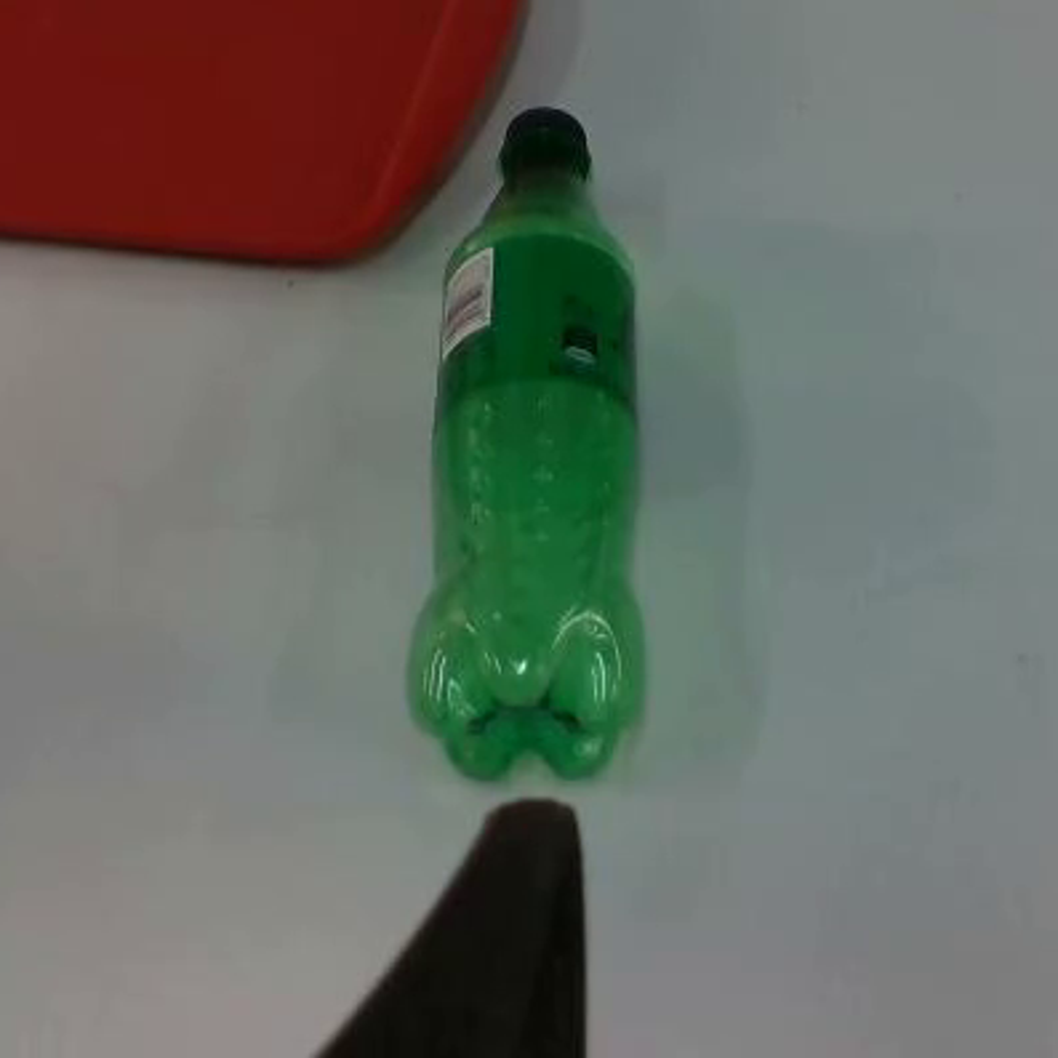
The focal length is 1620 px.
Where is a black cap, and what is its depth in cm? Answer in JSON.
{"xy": [544, 139], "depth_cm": 54.6}
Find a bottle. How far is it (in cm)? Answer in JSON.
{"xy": [529, 638], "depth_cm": 40.7}
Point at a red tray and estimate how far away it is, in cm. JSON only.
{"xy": [83, 33], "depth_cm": 65.0}
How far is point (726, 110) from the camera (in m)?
0.622
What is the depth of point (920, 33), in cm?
65.1
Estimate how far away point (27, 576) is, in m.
0.485
